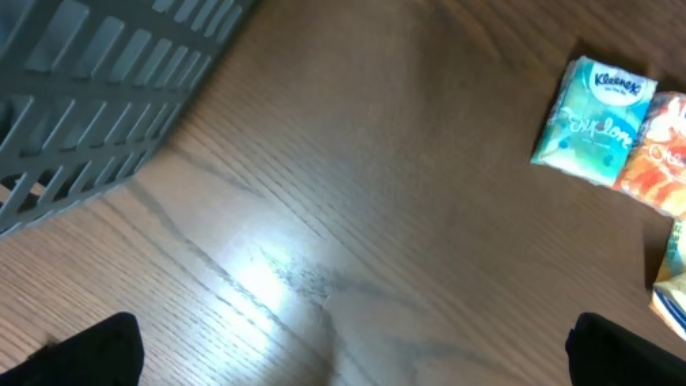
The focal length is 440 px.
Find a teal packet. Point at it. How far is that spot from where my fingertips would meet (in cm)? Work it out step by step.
Where the fingertips would meet: at (347, 340), depth ≈ 9.5 cm
Teal packet: at (606, 95), depth ≈ 28.1 cm
Ahead = object depth - fingertip depth = 28.1 - 9.5 = 18.6 cm
Right of the fingertips ≈ 16.5 cm
Down from the fingertips ≈ -9.0 cm
Distance = √(ahead² + right² + down²) = √(18.6² + 16.5² + (-9.0)²) = 26.4 cm
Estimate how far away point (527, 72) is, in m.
0.31
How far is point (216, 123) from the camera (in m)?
0.33
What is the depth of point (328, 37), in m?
0.32
